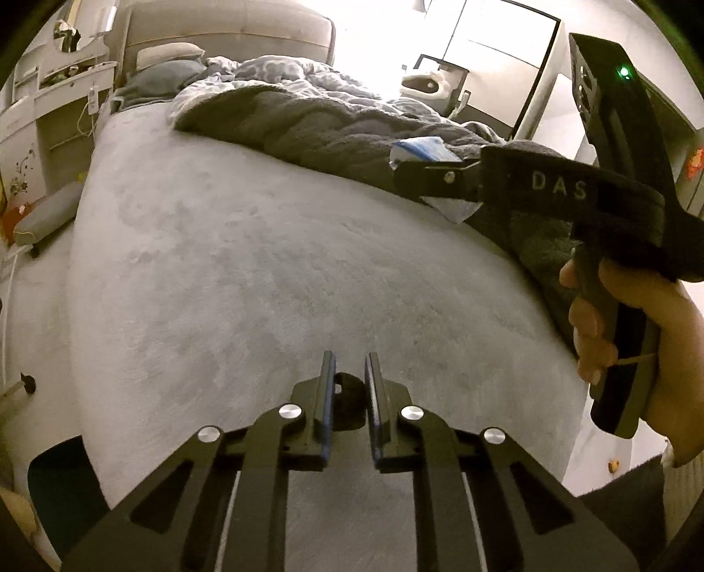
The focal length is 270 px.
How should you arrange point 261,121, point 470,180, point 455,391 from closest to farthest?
point 470,180 < point 455,391 < point 261,121

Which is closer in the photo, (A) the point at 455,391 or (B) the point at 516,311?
(A) the point at 455,391

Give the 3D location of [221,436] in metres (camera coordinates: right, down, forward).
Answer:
(-0.037, 0.042, 0.064)

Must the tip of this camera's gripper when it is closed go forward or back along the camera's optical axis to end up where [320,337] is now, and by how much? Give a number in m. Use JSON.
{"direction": "forward", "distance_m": 0.033}

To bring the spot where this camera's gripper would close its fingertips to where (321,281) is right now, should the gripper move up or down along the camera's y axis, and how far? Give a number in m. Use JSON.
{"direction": "up", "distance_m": 0.041}

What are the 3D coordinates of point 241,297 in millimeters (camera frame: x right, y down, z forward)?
(-72, 4, 169)

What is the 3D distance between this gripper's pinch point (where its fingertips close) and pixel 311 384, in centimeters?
3.6

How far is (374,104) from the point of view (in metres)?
0.94

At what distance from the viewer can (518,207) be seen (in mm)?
73

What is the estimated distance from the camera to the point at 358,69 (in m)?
1.72

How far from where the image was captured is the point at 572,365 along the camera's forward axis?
20.1cm

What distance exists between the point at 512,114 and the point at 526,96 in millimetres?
198

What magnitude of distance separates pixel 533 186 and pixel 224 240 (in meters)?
0.21

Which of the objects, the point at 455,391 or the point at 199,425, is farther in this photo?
the point at 455,391

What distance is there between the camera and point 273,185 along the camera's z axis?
0.28 metres

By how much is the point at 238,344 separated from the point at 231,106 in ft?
1.34

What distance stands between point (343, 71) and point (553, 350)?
181.7cm

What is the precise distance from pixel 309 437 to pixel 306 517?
64mm

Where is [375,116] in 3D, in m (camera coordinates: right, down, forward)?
(0.044, -0.289, 0.381)

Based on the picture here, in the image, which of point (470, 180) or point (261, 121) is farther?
point (261, 121)

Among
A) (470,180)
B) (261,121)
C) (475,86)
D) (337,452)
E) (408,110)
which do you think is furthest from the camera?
(475,86)

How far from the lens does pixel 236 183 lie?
27.1 centimetres

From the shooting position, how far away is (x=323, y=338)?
164mm

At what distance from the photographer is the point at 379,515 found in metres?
0.10

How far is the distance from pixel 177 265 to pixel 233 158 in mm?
222

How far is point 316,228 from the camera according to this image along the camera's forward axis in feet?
0.79

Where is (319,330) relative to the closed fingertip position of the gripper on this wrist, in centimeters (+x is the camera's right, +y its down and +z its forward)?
(-1.9, -1.0, 3.6)
